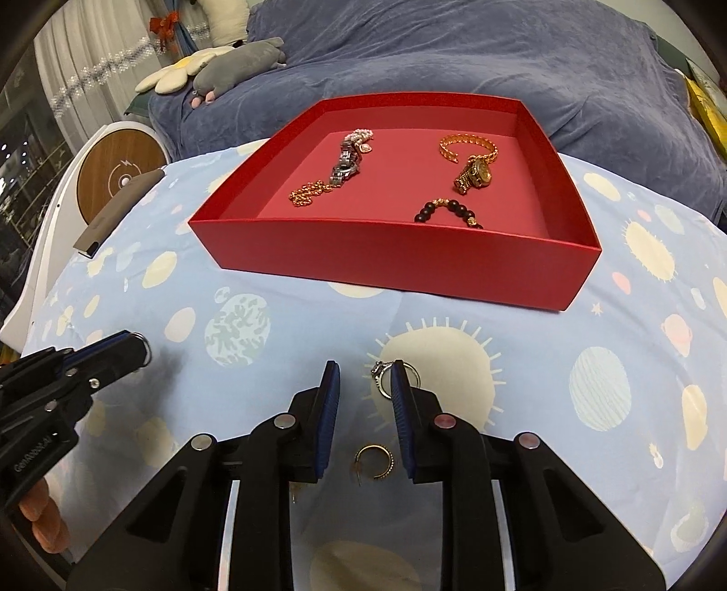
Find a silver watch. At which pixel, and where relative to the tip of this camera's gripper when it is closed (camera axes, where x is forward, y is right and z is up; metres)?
(346, 165), offset (0.106, -0.017, 0.154)

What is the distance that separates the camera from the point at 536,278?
11.5 centimetres

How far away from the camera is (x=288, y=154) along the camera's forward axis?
25.1cm

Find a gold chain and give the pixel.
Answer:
(308, 192)

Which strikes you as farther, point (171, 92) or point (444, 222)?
point (171, 92)

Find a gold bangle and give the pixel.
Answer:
[468,148]

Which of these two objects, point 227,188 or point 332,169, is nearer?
point 227,188

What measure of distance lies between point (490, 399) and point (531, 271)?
0.205 feet

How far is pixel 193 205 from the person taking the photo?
0.273 metres

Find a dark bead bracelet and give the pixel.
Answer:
[448, 211]

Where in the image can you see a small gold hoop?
(375, 462)

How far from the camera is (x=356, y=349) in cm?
14.1

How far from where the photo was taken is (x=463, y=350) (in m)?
0.132

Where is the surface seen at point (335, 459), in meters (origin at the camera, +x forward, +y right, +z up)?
(0.110, -0.013, -0.074)

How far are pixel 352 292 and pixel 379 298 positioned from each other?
17mm

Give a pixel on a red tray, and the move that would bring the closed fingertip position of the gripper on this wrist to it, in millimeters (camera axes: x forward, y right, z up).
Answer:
[395, 263], offset (9, 14, 52)

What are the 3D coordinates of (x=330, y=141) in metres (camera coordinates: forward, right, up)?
(0.297, -0.040, 0.184)

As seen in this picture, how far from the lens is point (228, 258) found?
0.589ft

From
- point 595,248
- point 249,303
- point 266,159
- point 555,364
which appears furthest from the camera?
point 266,159

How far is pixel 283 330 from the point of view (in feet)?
0.508

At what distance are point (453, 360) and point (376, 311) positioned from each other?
0.161ft

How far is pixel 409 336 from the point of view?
5.56 inches
